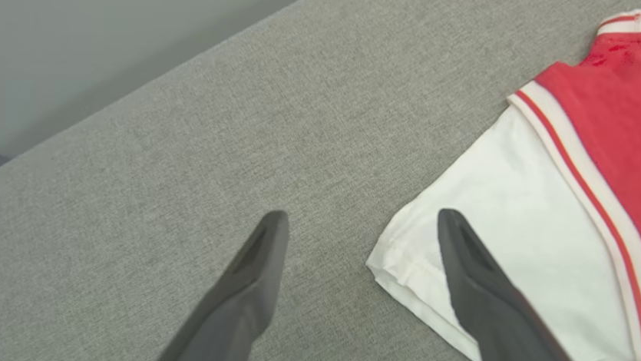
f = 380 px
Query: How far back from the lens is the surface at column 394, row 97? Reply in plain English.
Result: The surface at column 394, row 97 lies at roughly 22.0 cm from the camera.
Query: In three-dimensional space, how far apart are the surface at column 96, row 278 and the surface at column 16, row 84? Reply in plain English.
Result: Between the surface at column 96, row 278 and the surface at column 16, row 84, the distance is 35.9 cm.
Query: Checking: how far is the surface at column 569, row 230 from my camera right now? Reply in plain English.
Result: The distance between the lens and the surface at column 569, row 230 is 18.0 cm.
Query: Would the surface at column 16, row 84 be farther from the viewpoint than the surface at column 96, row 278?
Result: yes
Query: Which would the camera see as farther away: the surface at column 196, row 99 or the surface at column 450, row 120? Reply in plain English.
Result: Comparing the surface at column 196, row 99 with the surface at column 450, row 120, the object at greater depth is the surface at column 196, row 99.
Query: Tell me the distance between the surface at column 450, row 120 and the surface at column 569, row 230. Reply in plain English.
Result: A straight line from the surface at column 450, row 120 to the surface at column 569, row 230 would be 8.6 cm long.
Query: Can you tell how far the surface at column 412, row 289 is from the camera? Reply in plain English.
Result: The surface at column 412, row 289 has a depth from the camera of 18.3 cm.
